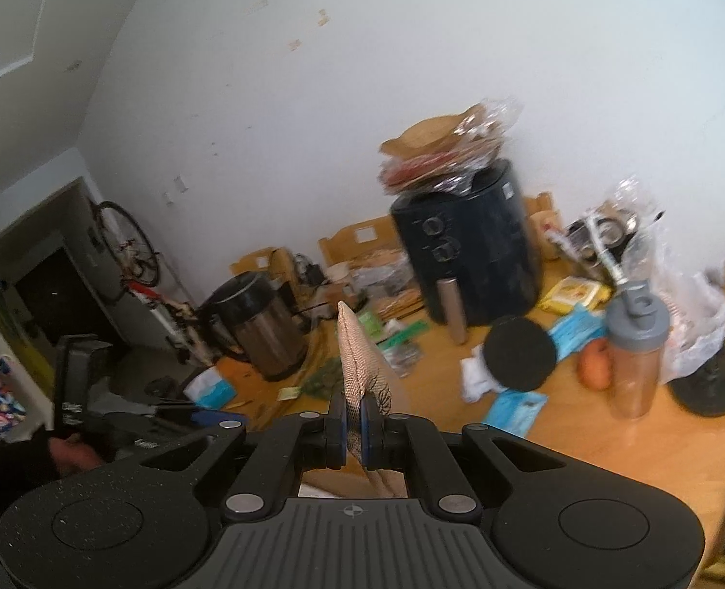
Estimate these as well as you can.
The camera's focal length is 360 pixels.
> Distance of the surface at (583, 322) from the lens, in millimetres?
524 millimetres.
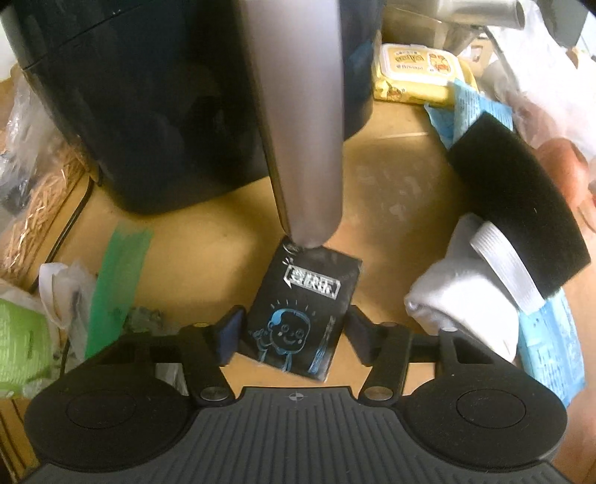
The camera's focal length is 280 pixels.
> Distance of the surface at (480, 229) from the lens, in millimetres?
121 millimetres.
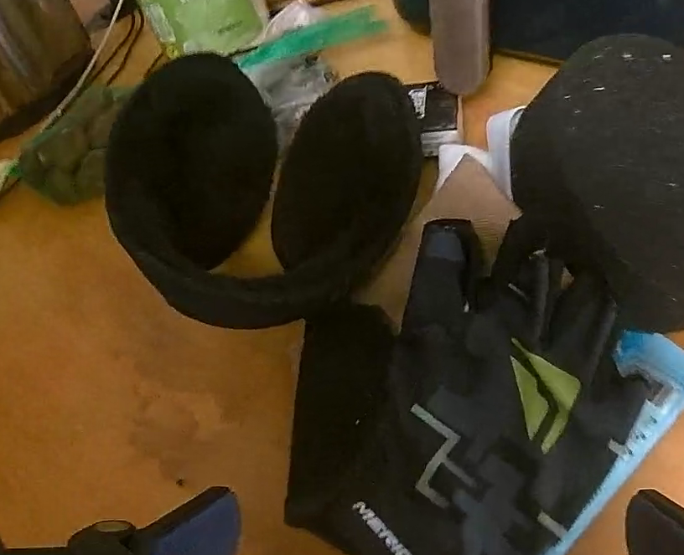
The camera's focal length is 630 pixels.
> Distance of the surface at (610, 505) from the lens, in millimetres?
208 millimetres.
